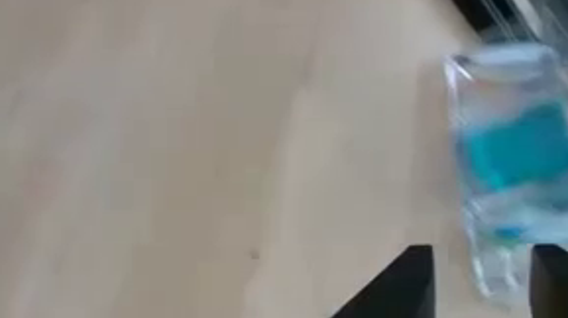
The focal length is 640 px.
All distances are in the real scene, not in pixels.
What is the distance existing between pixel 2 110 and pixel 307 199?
0.408 ft

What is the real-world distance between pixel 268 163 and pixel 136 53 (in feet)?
0.215

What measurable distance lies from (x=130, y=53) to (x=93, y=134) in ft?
0.117

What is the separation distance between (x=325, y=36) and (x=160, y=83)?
0.388ft

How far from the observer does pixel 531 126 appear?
37.7 cm

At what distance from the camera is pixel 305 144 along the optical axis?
288 millimetres

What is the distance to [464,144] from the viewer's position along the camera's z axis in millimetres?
403

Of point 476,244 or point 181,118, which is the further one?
point 476,244

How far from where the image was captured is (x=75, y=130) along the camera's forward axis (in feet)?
0.670

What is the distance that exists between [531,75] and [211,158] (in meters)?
0.241

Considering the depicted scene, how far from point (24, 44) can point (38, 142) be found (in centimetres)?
3.0

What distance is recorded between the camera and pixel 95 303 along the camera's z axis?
0.191 meters

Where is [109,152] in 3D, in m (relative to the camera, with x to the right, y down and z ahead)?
(-0.052, -0.002, 0.210)

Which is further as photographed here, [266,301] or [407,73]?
[407,73]

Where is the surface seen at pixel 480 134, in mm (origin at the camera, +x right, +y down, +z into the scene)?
(127, -16, 398)

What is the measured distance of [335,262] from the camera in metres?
0.276

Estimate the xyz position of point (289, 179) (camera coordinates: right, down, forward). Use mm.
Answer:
(4, 9, 271)

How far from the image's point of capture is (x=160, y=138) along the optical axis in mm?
227

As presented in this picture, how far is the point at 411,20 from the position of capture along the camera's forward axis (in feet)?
1.381

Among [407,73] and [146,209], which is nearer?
[146,209]

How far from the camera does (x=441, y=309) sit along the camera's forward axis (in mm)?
331

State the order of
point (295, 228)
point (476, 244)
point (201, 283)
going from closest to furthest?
point (201, 283) < point (295, 228) < point (476, 244)

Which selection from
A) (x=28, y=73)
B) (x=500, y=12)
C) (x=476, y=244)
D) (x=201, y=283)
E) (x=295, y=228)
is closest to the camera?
(x=28, y=73)
